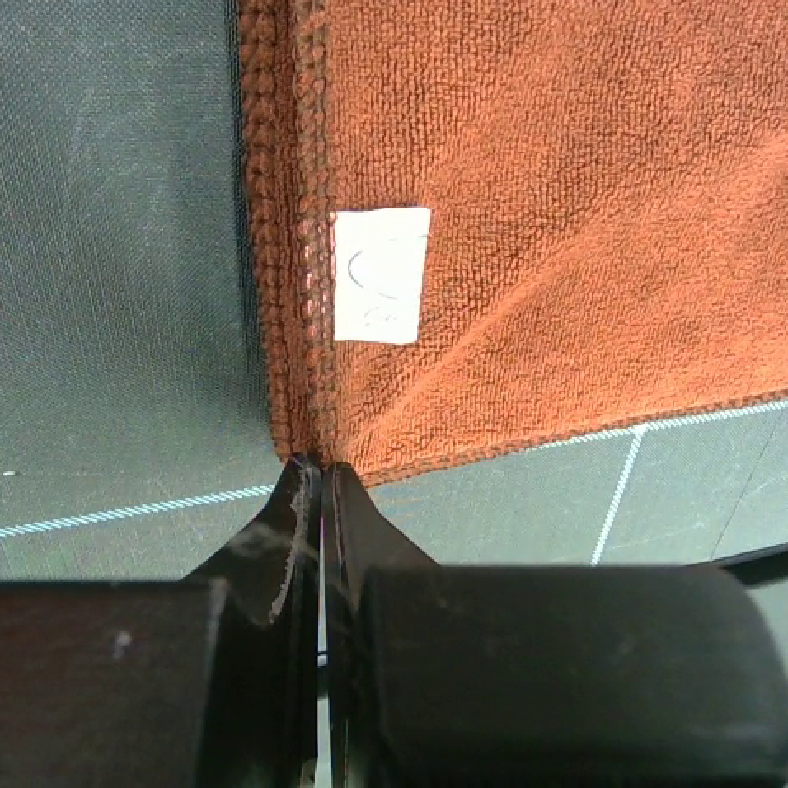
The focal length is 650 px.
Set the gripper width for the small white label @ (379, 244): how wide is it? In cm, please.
1.8 cm

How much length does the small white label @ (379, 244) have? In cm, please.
2.8 cm

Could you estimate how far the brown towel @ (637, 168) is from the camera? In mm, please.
135 mm

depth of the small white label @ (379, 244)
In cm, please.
13.0 cm

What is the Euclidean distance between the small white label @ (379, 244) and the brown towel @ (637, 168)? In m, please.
0.058 m

